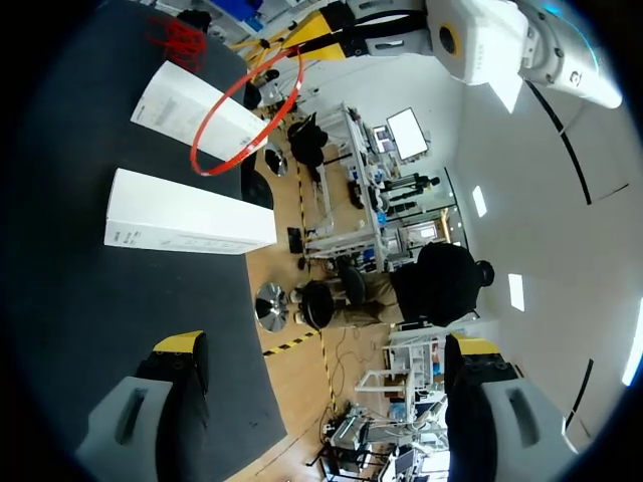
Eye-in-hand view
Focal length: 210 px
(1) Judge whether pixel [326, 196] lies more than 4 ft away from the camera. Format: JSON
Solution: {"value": true}
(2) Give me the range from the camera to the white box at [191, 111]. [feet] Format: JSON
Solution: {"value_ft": 0.8}
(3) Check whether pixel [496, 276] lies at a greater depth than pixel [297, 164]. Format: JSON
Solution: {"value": true}
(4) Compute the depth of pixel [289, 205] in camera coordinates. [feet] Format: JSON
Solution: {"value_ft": 6.6}
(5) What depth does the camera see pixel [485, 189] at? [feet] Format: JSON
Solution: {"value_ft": 10.1}
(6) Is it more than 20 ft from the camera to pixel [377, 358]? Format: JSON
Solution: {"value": false}
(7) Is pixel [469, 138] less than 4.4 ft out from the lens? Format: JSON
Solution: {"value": false}
